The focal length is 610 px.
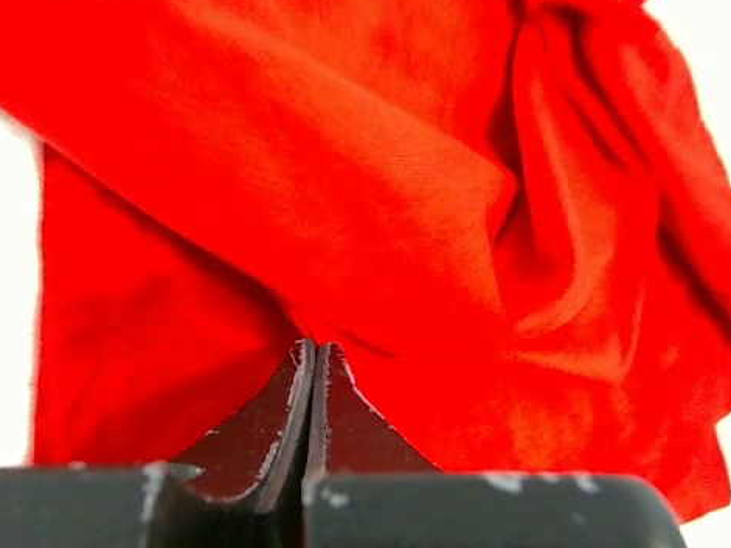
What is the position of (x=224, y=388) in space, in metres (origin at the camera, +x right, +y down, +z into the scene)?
(-0.040, 0.032, 0.169)

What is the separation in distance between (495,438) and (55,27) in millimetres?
190

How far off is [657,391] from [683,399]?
16 millimetres

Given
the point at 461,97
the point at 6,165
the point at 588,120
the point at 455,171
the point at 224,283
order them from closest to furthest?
the point at 6,165 < the point at 224,283 < the point at 455,171 < the point at 461,97 < the point at 588,120

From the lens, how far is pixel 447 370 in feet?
0.701

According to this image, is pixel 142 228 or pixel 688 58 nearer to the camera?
pixel 142 228

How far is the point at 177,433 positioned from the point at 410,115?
0.388ft

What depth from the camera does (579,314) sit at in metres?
0.245

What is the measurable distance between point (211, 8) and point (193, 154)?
42mm

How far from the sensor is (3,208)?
0.474 ft

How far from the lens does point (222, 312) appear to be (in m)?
0.173

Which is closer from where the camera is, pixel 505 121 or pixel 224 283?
pixel 224 283

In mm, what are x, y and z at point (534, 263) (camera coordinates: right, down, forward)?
(61, -4, 224)

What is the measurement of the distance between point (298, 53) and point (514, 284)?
10.9 cm

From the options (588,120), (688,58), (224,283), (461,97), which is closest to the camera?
(224,283)

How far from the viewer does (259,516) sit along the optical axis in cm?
4.8

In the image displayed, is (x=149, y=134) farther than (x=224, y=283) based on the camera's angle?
No

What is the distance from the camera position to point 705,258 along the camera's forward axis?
28.6 centimetres

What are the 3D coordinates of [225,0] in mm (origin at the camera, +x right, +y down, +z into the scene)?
(-38, -75, 167)

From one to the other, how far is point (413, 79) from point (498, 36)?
49 mm

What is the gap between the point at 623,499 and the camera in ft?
0.106

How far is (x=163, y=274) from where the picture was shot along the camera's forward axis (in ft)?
0.536

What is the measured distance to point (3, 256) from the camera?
14.4 cm
